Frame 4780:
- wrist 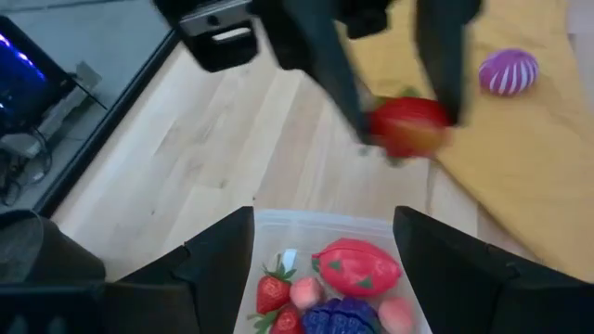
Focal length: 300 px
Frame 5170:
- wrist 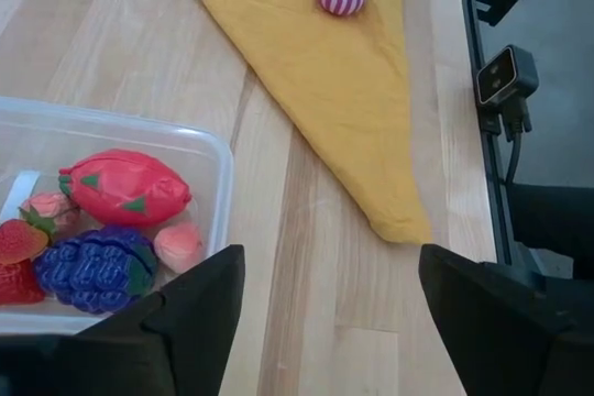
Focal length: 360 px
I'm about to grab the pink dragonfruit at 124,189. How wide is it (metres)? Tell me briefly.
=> Looks like 0.045 meters.
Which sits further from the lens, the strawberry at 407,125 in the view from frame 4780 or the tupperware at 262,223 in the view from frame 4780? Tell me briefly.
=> That would be the tupperware.
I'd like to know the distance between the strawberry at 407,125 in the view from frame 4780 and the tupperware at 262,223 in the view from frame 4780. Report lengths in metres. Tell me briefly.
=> Roughly 0.223 meters.
